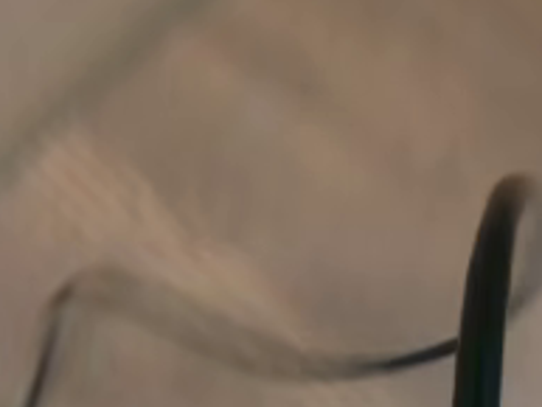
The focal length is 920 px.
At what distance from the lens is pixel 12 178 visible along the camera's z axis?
0.592m

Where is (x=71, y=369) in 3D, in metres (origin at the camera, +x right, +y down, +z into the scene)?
(-0.105, 0.091, 0.538)

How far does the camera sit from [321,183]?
1.793ft

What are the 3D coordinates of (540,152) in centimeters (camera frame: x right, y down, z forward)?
(15.9, -3.0, 52.4)

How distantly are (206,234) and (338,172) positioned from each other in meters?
0.084

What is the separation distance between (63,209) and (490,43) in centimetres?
27.4

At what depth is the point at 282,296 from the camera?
20.72 inches

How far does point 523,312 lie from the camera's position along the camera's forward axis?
1.612 feet

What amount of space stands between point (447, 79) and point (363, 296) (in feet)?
0.477

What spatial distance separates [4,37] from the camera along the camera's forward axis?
54.0cm

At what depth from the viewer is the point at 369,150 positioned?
0.549m

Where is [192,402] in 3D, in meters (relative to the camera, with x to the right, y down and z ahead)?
(-0.039, 0.108, 0.515)

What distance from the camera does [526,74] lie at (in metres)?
0.545

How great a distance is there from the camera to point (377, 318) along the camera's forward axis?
50.9cm

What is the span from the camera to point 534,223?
508 mm

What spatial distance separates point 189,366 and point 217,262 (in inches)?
2.38
